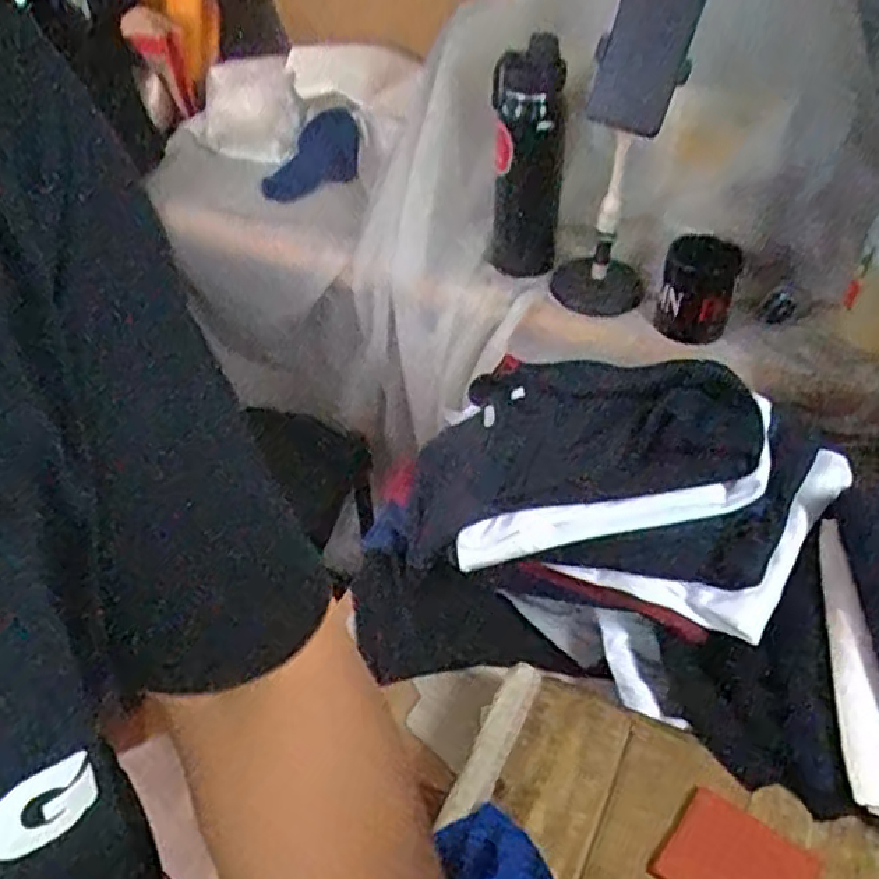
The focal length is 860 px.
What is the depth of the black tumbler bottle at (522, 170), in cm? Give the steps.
Edges: (535, 33), (530, 277)
Real size ~ 28.1 cm
Size in pixels = sqrt((535 - 530)**2 + (277 - 33)**2) = 244 px
Depth = focal length * real size / size in pixels = 860 * 28.1 / 244 = 99.0 cm
